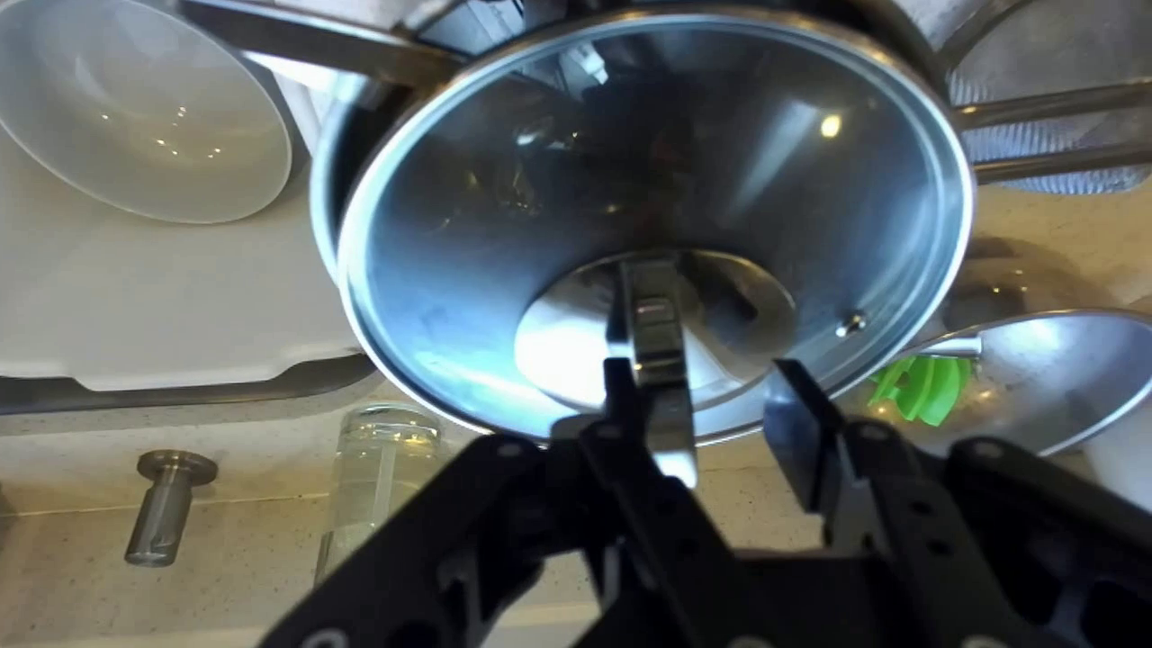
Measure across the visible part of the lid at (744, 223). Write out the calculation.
Physical size ~ 15.6 cm
Endpoints: (345, 215), (968, 228)
Size in the image = sqrt((968 - 345)**2 + (228 - 215)**2) = 623 px
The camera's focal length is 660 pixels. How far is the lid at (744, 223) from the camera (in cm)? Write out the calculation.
Depth = focal length * physical size / size in the image = 660 * 15.6 / 623 = 16.5 cm
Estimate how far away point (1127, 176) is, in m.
0.23
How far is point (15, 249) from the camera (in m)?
0.45
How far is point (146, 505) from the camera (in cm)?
45.1
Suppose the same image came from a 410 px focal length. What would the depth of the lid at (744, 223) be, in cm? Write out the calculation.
Depth = focal length * physical size / size in the image = 410 * 15.6 / 623 = 10.3 cm
